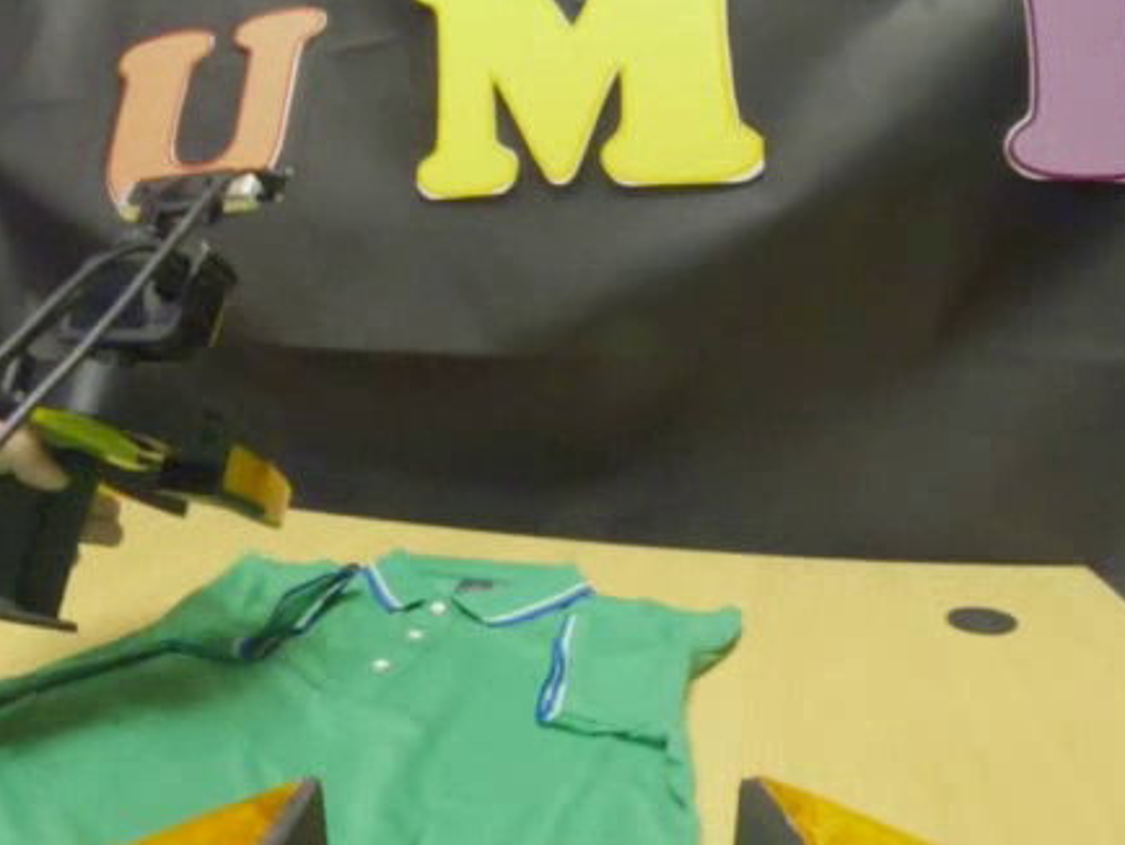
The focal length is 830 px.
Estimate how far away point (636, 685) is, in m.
0.430
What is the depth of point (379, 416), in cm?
82.1
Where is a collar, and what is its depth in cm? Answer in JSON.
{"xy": [504, 594], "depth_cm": 56.7}
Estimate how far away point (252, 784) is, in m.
0.339
